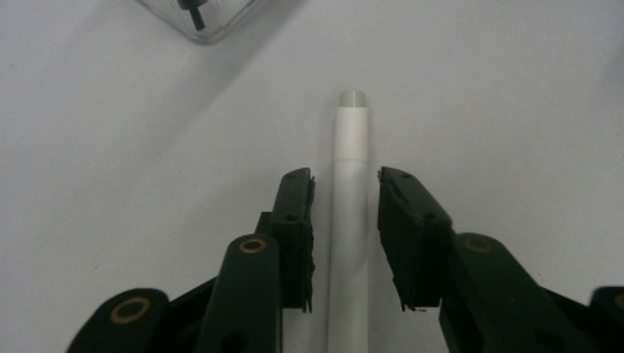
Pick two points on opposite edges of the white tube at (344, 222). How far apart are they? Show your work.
Physical size ≈ 1.1 cm
Edge pixels: (331, 222), (365, 222)
Apparent size = 365 - 331 = 34 px
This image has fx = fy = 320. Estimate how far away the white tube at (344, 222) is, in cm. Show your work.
Depth = focal length · physical size / apparent size = 320 · 1.1 / 34 = 10.4 cm
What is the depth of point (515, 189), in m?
0.123
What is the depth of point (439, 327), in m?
0.110
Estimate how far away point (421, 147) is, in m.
0.127
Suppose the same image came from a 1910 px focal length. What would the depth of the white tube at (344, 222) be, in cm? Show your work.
Depth = focal length · physical size / apparent size = 1910 · 1.1 / 34 = 61.8 cm
